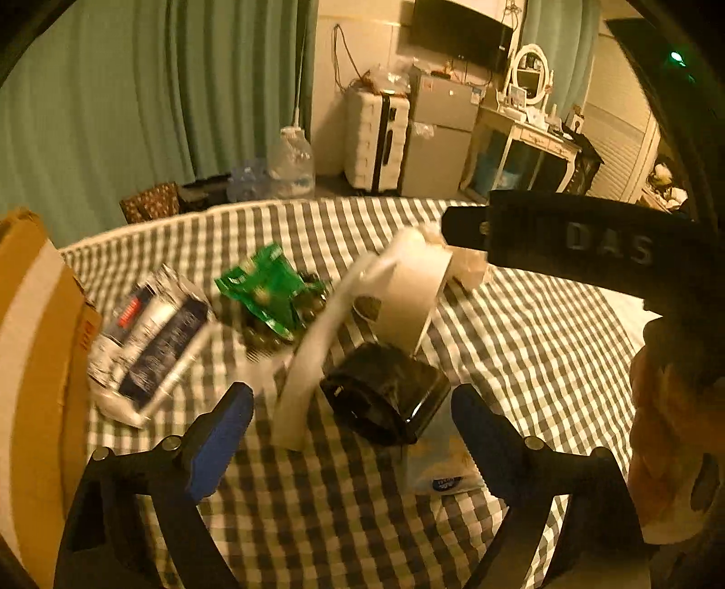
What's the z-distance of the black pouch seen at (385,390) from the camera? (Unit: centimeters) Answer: 15.2 centimeters
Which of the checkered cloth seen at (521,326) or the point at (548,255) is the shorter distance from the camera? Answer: the point at (548,255)
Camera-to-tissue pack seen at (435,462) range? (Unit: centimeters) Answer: 14.5 centimeters
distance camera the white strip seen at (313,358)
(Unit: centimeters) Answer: 20.1 centimeters
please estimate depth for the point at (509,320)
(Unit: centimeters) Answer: 24.5 centimeters
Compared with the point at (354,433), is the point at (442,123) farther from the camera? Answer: yes
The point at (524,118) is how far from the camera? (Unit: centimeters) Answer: 114.4 centimeters
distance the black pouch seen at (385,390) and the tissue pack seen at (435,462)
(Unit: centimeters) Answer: 5.7 centimeters
